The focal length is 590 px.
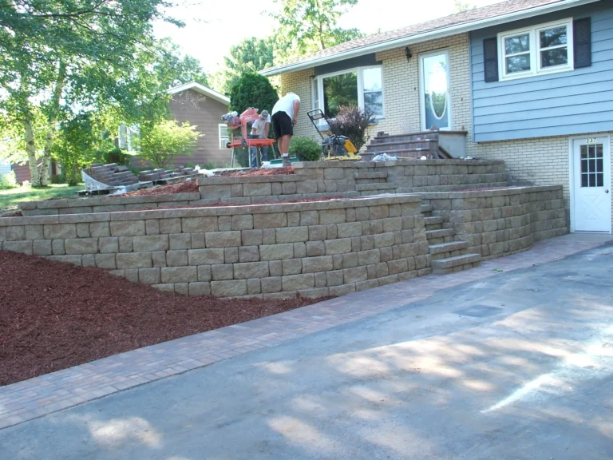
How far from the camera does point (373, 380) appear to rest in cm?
499

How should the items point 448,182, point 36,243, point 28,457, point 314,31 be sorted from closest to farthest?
1. point 28,457
2. point 36,243
3. point 448,182
4. point 314,31

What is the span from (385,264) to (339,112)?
8297 mm

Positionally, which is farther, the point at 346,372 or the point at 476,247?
the point at 476,247

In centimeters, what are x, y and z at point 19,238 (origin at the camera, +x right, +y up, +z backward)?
(-395, -12, -812)

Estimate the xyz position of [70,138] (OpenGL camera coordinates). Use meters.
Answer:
(-6.49, 2.52, -16.22)

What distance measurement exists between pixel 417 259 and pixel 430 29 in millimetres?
7903

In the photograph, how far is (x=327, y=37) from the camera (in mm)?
36094

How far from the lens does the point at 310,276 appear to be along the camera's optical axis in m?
8.37

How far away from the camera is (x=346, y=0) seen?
3609 centimetres

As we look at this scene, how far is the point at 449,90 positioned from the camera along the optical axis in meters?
15.4

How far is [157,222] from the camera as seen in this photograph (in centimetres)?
796

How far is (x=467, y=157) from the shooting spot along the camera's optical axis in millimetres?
14570

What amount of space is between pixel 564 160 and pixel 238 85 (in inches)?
416

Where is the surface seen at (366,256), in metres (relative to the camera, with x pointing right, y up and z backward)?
(0.91, -0.40, -8.86)

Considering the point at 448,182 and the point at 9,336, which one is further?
the point at 448,182

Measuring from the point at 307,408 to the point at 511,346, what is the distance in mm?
2319

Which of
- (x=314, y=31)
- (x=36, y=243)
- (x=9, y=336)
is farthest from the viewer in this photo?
(x=314, y=31)

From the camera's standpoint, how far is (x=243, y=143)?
41.4 feet

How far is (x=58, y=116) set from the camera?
1390cm

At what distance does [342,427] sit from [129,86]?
11.9m

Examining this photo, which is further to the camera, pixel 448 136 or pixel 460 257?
pixel 448 136

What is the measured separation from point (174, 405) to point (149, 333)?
2.18 metres
